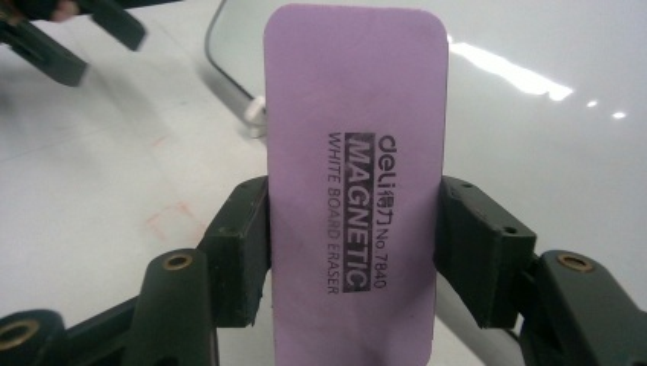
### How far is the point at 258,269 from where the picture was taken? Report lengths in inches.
Depth: 3.2in.

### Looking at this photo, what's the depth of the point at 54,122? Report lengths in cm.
Close to 27.8cm.

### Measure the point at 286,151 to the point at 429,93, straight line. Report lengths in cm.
About 3.9cm, straight-line.

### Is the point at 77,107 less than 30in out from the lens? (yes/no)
yes

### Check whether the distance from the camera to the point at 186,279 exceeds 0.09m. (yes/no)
no

